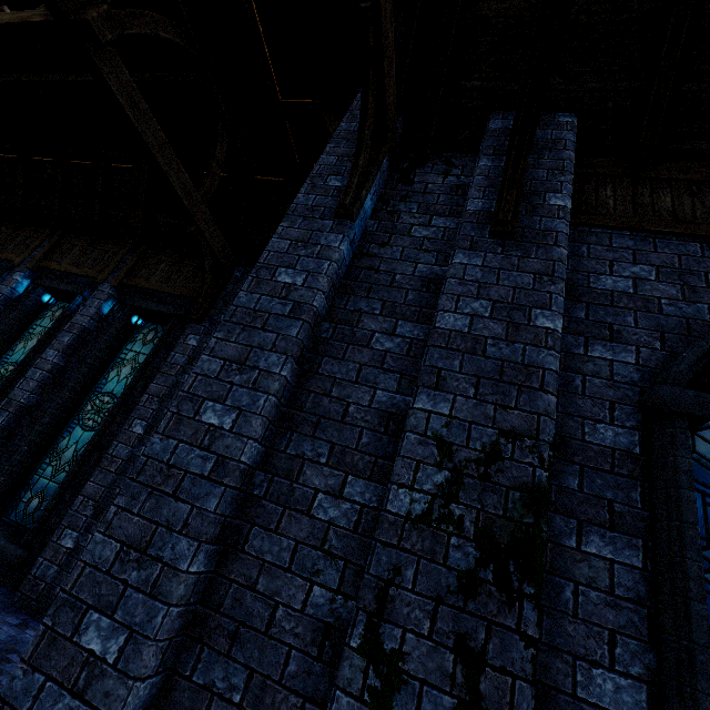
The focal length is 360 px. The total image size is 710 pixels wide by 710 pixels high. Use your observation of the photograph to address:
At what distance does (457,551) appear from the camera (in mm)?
2158

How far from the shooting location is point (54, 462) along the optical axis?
23.0 ft

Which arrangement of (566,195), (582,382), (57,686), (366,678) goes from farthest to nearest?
(566,195) → (582,382) → (57,686) → (366,678)

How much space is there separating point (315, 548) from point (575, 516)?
180 cm

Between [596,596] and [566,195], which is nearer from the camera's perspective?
[596,596]

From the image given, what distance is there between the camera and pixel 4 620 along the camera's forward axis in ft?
15.9

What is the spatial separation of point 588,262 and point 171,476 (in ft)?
13.6

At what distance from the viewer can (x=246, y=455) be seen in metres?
2.68

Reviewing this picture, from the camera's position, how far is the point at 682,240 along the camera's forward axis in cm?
343

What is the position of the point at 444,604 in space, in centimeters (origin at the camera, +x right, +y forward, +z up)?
(51, 204, -143)

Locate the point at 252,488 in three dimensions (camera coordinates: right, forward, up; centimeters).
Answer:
(-81, 280, -106)

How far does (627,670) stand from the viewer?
2006 mm

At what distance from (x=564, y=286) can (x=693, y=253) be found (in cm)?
146

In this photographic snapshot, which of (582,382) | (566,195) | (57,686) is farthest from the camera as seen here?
(566,195)

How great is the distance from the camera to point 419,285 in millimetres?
3592

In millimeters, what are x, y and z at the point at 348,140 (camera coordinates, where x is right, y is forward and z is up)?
(-78, 4559, 2757)

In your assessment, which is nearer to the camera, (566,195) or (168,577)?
(168,577)

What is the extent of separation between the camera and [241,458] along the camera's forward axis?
266cm

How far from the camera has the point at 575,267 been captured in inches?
135

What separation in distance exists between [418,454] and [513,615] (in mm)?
1005

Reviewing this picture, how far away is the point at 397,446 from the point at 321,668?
1.47m

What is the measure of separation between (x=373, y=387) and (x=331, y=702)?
2.00m
